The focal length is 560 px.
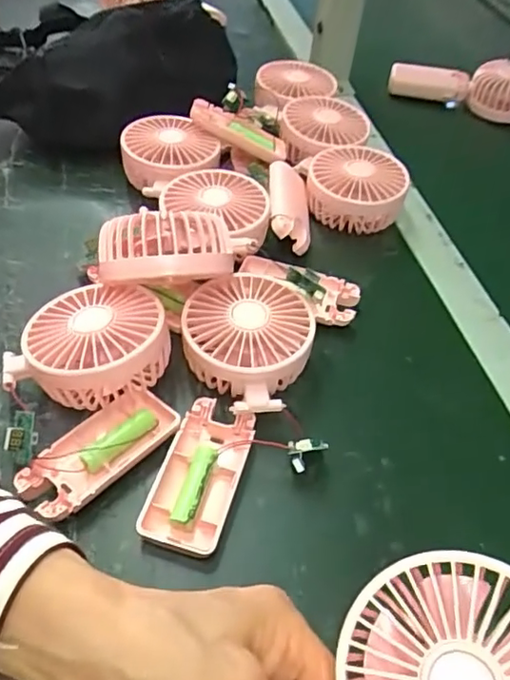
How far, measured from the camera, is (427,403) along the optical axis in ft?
1.29

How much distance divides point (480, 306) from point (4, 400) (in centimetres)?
36.3

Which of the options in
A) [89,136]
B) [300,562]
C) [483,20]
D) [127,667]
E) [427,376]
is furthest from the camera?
[483,20]

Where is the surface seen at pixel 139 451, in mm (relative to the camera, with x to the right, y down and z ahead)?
(-69, 66, 337)

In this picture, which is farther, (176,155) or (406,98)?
(406,98)

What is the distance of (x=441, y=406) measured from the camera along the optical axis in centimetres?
39.2

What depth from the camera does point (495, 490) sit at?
0.35m

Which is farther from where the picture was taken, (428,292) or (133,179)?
(133,179)

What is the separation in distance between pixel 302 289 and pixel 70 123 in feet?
1.03

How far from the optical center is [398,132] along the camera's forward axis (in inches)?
29.76

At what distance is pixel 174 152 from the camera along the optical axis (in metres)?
0.51

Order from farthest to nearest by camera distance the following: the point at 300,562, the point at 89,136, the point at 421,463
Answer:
the point at 89,136 > the point at 421,463 > the point at 300,562

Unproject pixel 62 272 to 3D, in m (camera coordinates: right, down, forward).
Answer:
(-0.154, -0.054, 0.452)

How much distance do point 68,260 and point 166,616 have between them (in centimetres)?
32.8

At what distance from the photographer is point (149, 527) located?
0.31m

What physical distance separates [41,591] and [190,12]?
59.3 cm

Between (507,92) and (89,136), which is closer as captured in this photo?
(89,136)

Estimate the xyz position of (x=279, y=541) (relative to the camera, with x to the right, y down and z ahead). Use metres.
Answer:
(0.014, 0.116, 0.323)

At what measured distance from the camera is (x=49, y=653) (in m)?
0.21

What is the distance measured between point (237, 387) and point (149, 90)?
0.33 meters

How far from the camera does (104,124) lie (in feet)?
1.81

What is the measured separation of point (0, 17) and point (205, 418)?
63.5 cm

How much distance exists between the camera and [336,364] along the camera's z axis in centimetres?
41.0
